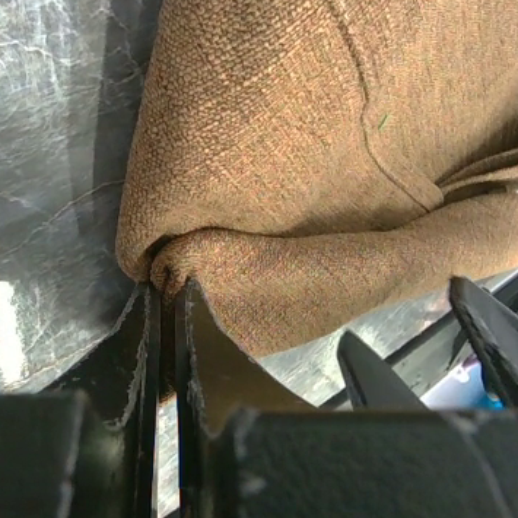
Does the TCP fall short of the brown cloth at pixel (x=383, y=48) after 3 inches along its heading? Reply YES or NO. NO.
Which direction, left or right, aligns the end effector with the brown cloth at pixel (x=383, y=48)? right
